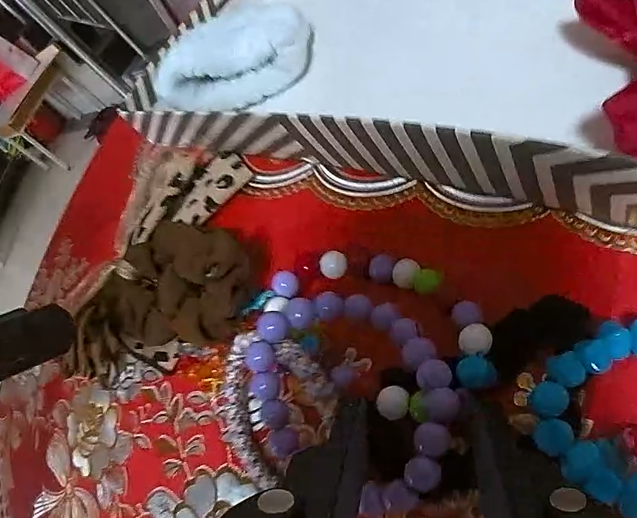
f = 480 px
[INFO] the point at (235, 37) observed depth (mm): 228
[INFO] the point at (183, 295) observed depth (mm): 175
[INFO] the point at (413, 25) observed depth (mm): 214
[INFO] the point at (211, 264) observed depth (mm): 166
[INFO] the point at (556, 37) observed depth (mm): 168
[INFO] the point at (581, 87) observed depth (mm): 152
